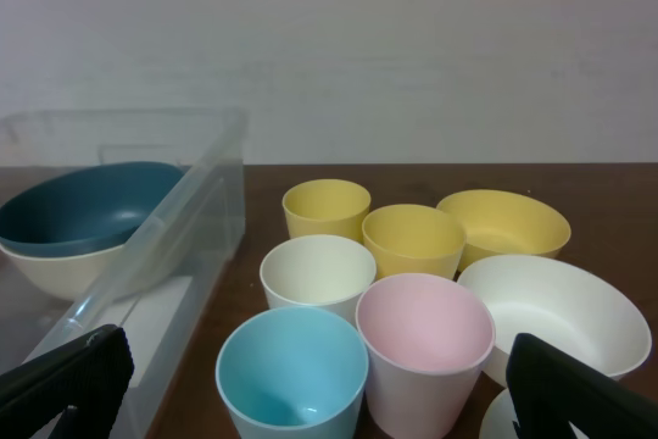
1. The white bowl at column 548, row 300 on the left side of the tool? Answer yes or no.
no
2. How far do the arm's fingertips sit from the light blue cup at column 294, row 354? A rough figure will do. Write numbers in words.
sixteen centimetres
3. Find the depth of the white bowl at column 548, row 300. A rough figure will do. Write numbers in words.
thirty-two centimetres
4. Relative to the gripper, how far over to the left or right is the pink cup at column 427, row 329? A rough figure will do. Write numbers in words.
seven centimetres to the right
